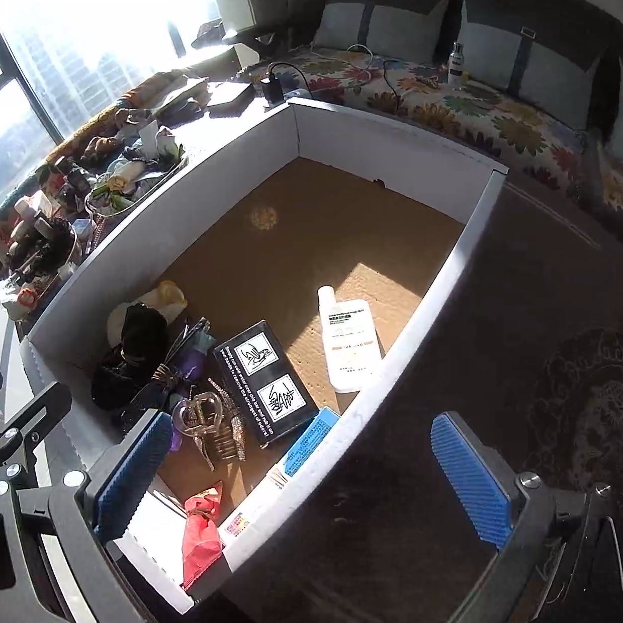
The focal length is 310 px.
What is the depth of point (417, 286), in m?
0.311
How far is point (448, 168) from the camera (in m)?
0.294
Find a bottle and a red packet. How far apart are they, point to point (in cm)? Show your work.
Bottle: pixel (348, 328), depth ≈ 28.4 cm
Red packet: pixel (200, 539), depth ≈ 16.0 cm
Offset in the image plane ≈ 17.6 cm
Depth offset = 28.4 - 16.0 = 12.4 cm
Total distance = √(offset in the image plane² + depth offset²) = √(17.6² + 12.4²) = 21.5 cm
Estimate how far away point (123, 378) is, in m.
0.247
